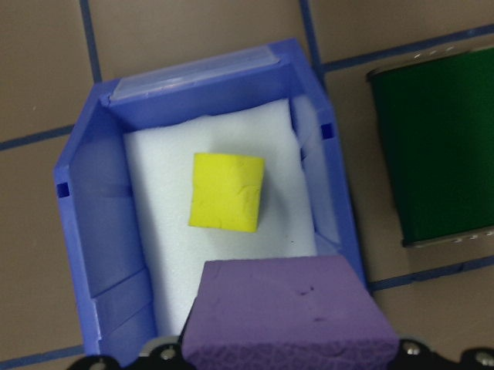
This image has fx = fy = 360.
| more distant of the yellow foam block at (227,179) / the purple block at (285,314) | The yellow foam block. |
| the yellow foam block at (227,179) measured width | 56 millimeters. |
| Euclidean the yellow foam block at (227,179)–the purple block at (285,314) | 184 millimeters. |
